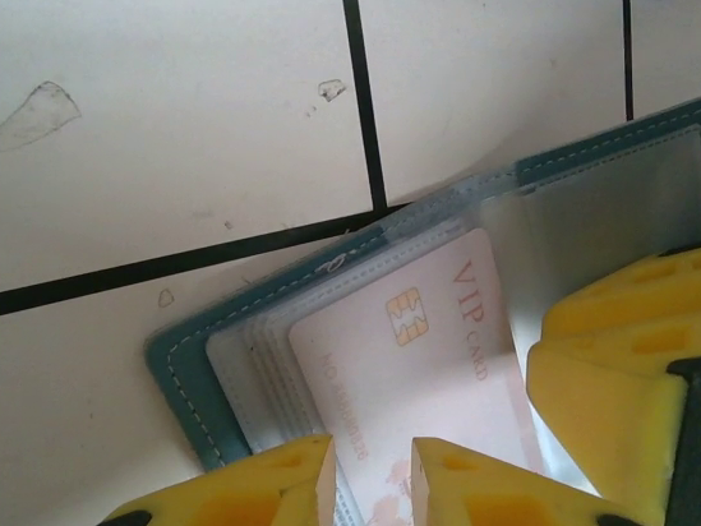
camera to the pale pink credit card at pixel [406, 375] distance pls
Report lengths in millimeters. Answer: Approximately 116 millimeters.
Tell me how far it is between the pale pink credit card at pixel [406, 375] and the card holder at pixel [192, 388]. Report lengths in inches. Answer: Approximately 1.8 inches.
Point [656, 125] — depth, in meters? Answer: Approximately 0.128 meters.
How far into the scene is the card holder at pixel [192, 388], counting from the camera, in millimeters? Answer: Approximately 101 millimeters.
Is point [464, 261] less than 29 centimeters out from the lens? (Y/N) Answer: Y.
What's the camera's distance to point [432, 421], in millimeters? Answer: Approximately 120 millimeters.
